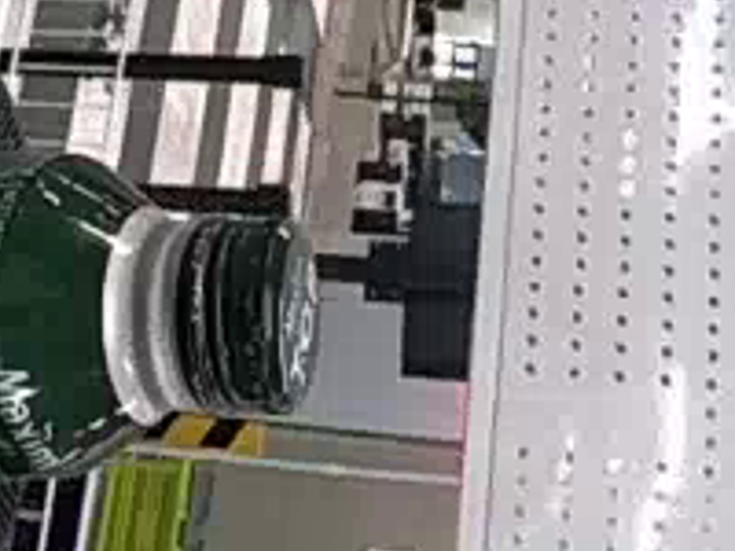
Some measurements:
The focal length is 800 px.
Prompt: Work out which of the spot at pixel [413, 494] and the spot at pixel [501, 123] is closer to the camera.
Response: the spot at pixel [501, 123]

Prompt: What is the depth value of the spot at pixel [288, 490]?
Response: approximately 2.06 meters

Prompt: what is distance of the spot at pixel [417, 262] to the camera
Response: approximately 1.40 meters

